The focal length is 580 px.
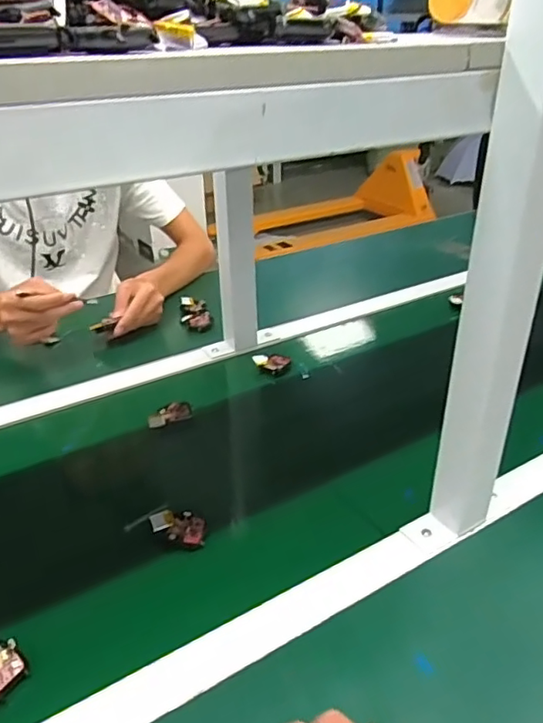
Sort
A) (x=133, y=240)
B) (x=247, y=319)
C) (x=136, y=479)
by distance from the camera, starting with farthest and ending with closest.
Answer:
(x=133, y=240)
(x=136, y=479)
(x=247, y=319)

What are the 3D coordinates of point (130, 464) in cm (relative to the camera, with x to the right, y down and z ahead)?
(-28.7, 21.0, 118.4)

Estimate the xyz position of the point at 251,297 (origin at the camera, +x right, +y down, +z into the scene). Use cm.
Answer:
(-2.8, -9.1, 82.3)

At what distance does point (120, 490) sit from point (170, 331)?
423 mm

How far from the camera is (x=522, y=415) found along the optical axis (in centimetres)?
149.1

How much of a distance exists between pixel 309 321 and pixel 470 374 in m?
0.409

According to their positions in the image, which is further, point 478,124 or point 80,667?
point 80,667

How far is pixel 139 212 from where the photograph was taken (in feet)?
3.574

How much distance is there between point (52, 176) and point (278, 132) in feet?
0.404

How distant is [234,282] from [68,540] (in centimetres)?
64.3

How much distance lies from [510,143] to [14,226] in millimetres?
867

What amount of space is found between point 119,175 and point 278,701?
0.388 meters

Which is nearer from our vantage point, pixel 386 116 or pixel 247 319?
pixel 386 116

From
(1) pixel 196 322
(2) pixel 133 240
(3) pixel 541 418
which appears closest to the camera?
(1) pixel 196 322

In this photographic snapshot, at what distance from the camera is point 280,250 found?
2670mm

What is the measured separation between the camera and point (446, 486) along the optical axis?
0.537 meters

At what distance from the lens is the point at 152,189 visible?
1071 mm

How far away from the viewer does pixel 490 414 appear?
1.590 feet

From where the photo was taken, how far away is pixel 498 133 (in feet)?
1.289

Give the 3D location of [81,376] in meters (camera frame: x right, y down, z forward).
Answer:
(-0.292, 0.023, 0.891)

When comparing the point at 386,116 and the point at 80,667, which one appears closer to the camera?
the point at 386,116

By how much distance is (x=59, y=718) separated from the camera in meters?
0.461

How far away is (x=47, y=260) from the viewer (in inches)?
41.43
